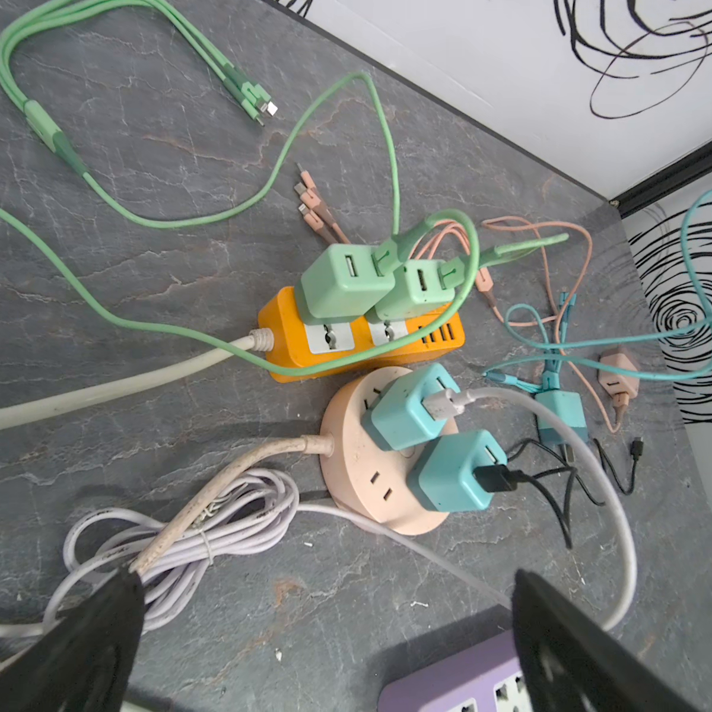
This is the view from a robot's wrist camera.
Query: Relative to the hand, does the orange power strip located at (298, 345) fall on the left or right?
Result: left
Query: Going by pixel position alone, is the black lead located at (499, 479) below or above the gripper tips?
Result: Above
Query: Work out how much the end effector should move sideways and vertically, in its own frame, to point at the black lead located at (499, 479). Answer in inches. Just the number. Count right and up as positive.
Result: (3.6, -2.1)
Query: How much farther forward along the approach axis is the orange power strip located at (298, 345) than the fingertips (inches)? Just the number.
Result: 5.9
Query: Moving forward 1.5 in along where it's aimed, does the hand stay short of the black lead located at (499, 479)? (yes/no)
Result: Yes
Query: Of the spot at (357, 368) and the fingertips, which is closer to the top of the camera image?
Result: The spot at (357, 368)
